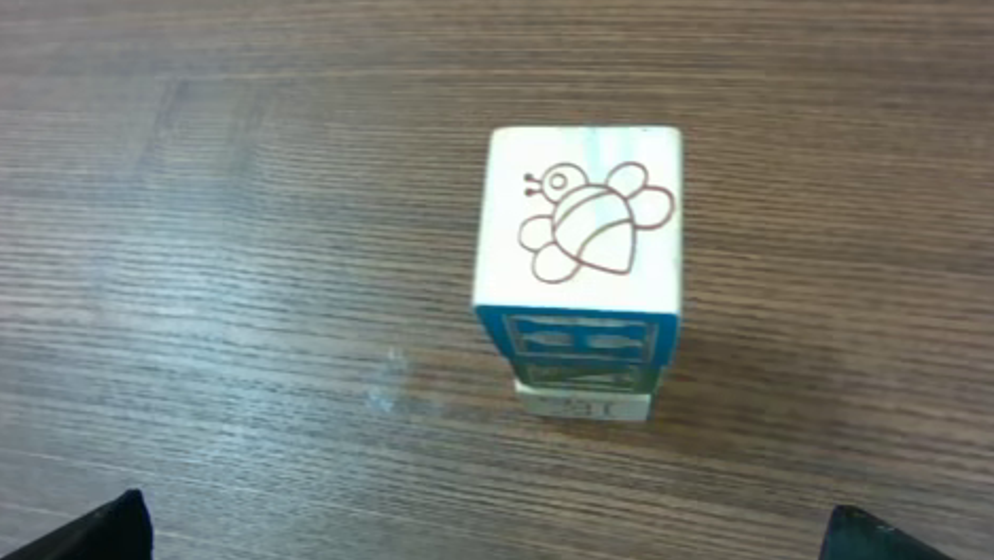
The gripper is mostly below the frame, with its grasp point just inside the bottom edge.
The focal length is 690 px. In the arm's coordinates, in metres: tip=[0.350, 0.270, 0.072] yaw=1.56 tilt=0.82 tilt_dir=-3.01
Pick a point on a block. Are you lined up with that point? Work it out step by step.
Block: at (581, 215)
Going straight down, the gripper lands at: (535, 551)
Gap right in the image: about 0.015 m
Gap up in the image: about 0.046 m
Image right, in the arm's axes = (cos(yaw), sin(yaw)) = (cos(1.56), sin(1.56)) = (0.011, 1.000)
Image up, in the arm's axes = (-sin(yaw), cos(yaw)) = (-1.000, 0.011)
Move = gap right * image right + gap up * image up = 0.015 * (0.011, 1.000) + 0.046 * (-1.000, 0.011) = (-0.046, 0.016) m
Goal = tip + move = (0.350, 0.270) + (-0.046, 0.016) = (0.304, 0.286) m
Length of the move = sqrt((-0.046)^2 + 0.016^2) = 0.049 m
Lined up (within 0.02 m)? 0.049 >= 0.02, so no
